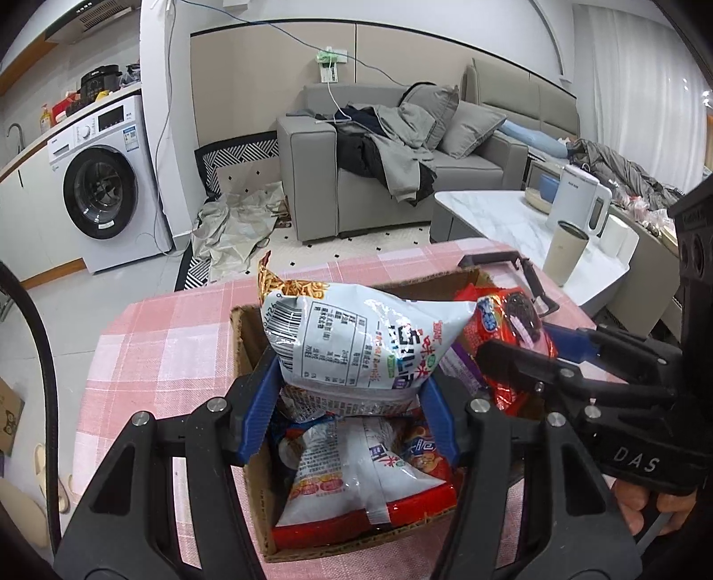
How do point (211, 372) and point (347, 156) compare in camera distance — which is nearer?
point (211, 372)

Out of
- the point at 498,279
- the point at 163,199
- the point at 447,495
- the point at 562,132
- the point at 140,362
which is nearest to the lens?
the point at 447,495

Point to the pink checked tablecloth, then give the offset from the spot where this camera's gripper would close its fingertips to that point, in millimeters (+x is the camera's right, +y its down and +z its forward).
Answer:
(165, 339), offset (-282, 56, 215)

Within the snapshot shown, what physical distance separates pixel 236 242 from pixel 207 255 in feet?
0.668

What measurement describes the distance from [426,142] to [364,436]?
208.0 centimetres

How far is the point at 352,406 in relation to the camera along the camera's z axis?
113 mm

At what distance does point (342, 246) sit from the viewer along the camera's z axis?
5.498 ft

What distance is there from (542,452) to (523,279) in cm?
52.3

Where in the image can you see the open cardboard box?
(252, 469)

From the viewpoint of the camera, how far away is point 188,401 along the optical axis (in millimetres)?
274

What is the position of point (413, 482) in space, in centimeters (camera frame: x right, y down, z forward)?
(3.7, 11.7, 12.4)

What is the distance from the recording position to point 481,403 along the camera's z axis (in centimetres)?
7.4

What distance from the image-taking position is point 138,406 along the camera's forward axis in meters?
0.252

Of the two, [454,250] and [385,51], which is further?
[385,51]

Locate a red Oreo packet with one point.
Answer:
(508, 321)

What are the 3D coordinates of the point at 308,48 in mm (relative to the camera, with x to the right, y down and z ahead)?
(-306, -1720, 1483)

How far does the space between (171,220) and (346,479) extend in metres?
1.757

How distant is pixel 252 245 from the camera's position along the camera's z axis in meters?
1.581

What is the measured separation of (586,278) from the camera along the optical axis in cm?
67.2

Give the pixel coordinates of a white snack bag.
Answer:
(352, 339)

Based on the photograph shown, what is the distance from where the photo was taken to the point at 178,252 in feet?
5.121
